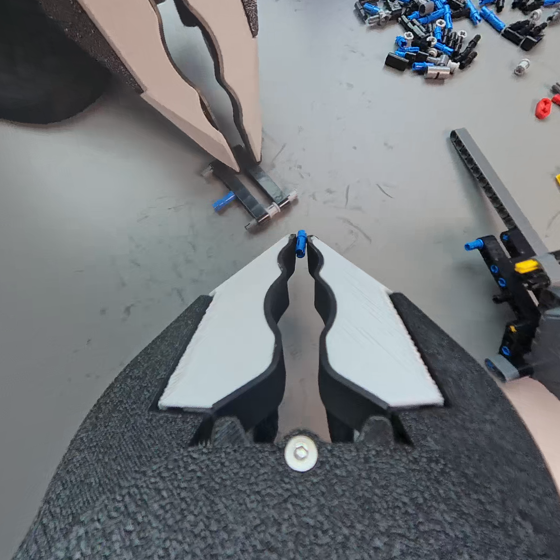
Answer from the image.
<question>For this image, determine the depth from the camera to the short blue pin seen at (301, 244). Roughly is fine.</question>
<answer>138 mm.</answer>
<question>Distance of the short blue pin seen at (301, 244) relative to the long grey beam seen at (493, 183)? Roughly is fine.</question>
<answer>130 mm.</answer>
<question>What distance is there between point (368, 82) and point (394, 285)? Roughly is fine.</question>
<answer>153 mm.</answer>
